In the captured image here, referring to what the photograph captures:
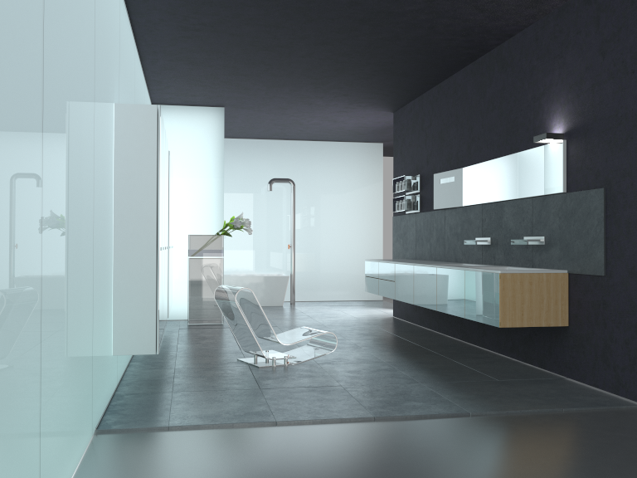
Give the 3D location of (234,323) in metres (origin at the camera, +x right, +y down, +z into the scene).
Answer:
(-0.94, 0.94, 8.25)

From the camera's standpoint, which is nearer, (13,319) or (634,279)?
(13,319)

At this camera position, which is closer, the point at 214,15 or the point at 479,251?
the point at 214,15

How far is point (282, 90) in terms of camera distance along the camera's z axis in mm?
11679

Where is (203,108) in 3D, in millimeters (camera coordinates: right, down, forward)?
(-2030, -2311, 13048)

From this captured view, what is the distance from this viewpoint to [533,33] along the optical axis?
8065 mm

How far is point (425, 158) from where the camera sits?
1176 cm

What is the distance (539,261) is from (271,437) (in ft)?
13.1

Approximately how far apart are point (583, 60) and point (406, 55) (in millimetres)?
2902

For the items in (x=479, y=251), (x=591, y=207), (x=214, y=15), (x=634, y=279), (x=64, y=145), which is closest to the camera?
(x=64, y=145)

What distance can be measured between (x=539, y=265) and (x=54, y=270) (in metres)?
5.60

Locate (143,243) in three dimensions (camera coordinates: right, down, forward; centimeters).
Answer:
(-154, 4, 654)

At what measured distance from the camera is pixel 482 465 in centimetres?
449

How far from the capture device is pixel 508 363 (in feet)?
27.0

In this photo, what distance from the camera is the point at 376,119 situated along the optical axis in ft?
47.0

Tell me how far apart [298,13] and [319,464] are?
16.4 ft

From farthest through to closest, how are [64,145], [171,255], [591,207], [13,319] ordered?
1. [171,255]
2. [591,207]
3. [64,145]
4. [13,319]

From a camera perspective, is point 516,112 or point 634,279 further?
point 516,112

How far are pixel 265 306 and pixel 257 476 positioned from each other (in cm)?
1156

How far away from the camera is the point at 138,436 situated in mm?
5231

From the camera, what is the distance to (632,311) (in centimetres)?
624

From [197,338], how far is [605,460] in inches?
272

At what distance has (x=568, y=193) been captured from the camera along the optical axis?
727 centimetres
